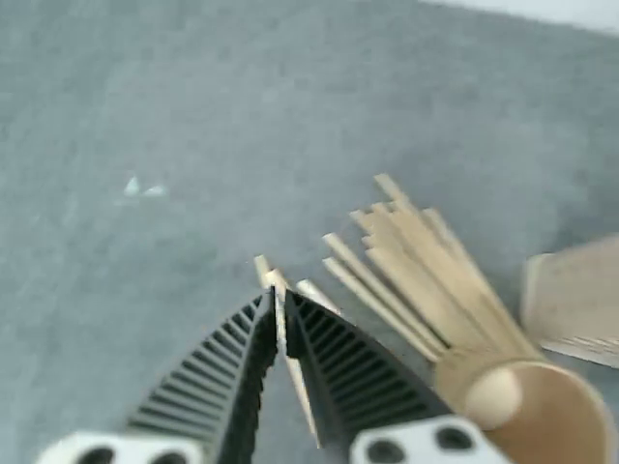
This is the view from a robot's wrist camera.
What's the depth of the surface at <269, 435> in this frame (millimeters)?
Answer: 295 millimeters
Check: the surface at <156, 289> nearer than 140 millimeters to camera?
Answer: nope
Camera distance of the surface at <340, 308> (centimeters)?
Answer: 32.1 centimeters
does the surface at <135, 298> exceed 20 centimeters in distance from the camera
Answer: yep
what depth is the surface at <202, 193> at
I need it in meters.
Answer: 0.332 meters
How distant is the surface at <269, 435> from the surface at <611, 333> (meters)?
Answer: 0.221 meters
